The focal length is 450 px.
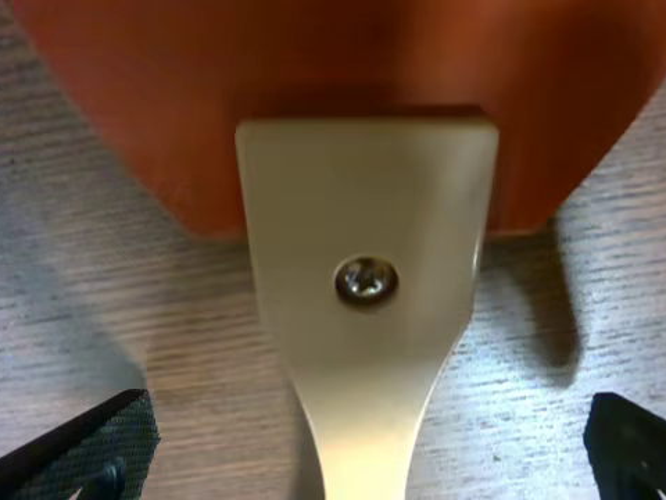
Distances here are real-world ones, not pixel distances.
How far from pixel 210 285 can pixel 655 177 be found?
0.280ft

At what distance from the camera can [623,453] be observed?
0.077m

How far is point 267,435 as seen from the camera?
0.109 metres

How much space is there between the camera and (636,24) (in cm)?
6.2

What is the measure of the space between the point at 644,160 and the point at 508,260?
0.096ft

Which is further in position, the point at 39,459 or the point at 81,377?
the point at 81,377

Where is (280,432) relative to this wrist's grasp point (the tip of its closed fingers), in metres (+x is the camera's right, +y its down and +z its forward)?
(-0.019, 0.009, 0.014)

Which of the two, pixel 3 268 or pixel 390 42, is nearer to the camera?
pixel 390 42

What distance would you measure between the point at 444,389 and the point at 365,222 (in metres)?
0.056

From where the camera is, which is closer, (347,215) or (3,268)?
(347,215)

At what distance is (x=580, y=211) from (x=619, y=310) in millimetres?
27

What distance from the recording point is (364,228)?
0.064 metres

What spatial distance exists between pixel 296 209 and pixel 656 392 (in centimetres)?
10.0

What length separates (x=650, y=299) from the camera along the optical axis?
0.089m

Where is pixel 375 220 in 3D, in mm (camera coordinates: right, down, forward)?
(6, -4, 63)

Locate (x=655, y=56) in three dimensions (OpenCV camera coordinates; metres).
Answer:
(0.049, -0.029, 0.064)

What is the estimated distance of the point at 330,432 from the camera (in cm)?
8.4

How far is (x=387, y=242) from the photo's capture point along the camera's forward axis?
6.5 cm

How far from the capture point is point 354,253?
66 millimetres

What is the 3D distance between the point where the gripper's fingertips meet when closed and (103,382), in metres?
0.057

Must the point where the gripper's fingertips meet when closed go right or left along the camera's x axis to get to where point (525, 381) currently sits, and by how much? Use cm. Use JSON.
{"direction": "right", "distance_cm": 3.8}

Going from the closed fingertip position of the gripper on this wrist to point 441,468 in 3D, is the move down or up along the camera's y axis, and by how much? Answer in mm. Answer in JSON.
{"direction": "down", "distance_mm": 22}

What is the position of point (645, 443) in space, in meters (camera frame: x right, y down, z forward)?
(0.052, 0.032, 0.071)

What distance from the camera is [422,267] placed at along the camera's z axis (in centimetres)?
6.7
